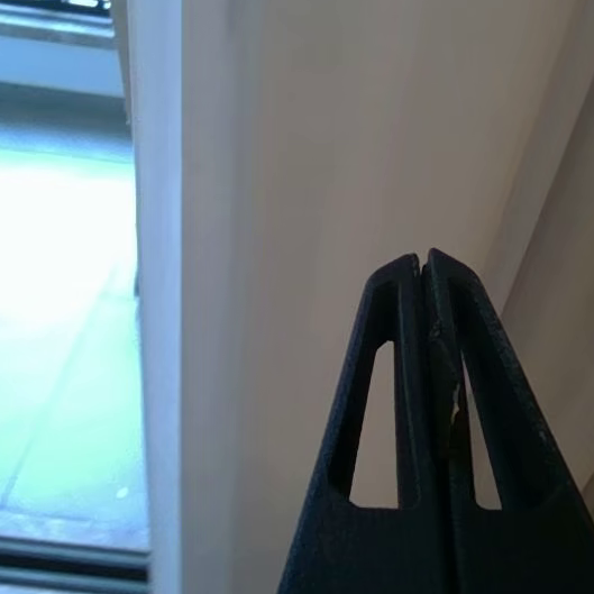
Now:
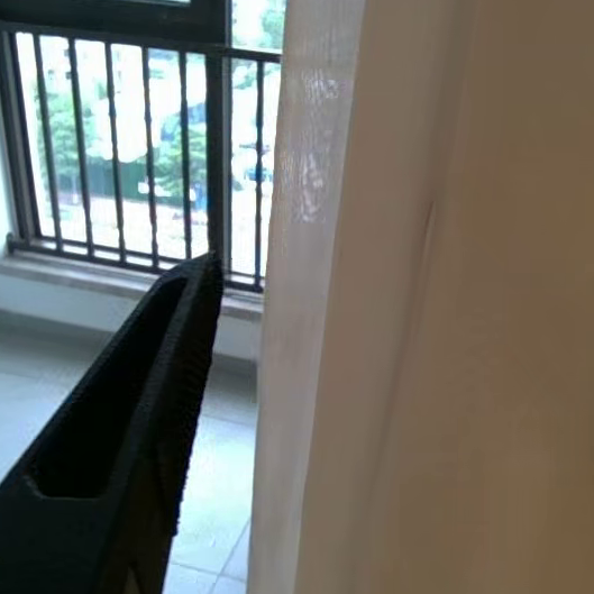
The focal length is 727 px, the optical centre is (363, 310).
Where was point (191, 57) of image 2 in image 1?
out of view
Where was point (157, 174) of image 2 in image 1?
out of view
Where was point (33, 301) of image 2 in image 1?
out of view
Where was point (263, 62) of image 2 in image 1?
out of view
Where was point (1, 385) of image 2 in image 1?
out of view
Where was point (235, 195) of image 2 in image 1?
out of view
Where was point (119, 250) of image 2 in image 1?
out of view
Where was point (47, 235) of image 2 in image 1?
out of view
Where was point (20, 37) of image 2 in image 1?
out of view
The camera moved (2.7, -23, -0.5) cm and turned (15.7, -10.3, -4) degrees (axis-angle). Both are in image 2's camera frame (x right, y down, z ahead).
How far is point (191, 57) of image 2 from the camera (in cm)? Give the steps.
Same point in image 1: out of view, so can't triangulate
Depth ~ 220.6 cm
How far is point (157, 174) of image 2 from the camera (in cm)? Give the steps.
Same point in image 1: out of view, so can't triangulate
Depth ~ 240.3 cm
